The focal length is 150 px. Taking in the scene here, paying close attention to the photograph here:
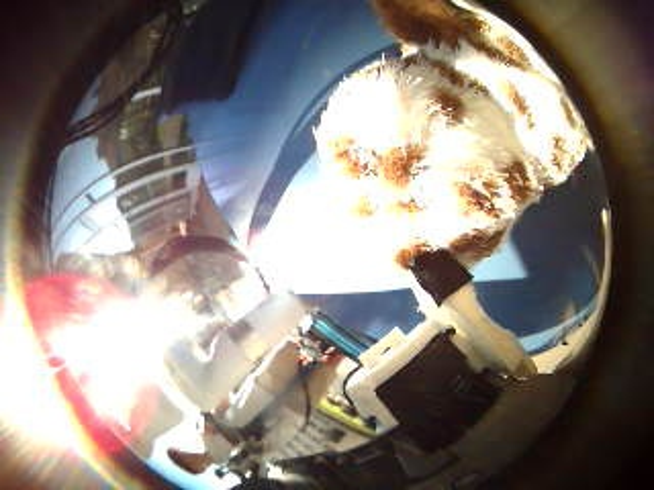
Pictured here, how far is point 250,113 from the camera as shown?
0.459 feet

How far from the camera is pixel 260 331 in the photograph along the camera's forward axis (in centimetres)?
25.0

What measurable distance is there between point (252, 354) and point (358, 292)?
22.1 cm

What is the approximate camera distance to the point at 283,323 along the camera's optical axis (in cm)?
27.8

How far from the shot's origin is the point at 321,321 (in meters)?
0.334

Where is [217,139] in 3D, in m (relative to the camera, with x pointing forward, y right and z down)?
(0.206, -0.191, -0.179)

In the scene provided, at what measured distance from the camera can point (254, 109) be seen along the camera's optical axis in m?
0.134

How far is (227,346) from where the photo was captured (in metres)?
0.207

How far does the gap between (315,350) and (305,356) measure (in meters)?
0.066

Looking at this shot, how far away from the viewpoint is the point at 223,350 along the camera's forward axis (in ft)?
0.661

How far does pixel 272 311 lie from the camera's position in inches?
11.32

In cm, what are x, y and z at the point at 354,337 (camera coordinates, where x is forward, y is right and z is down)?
(28.9, 5.9, 20.1)

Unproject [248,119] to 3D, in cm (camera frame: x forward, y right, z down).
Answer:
(14.6, -9.5, -14.9)

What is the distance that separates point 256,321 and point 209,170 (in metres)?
0.333

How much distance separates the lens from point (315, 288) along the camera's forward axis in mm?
213
